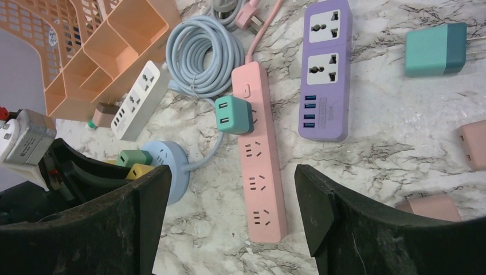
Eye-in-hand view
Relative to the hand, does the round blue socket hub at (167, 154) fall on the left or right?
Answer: Left.
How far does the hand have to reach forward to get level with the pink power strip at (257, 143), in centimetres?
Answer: 11.4 cm.
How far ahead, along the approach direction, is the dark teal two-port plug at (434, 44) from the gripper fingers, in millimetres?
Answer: 129 mm.
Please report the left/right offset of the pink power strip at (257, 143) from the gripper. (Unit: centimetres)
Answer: Right: 2.4 cm.
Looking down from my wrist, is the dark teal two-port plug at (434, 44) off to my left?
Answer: No.
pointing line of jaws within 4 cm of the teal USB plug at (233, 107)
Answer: No.
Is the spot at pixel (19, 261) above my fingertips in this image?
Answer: No.
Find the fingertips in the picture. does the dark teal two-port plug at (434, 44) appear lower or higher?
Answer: Higher.
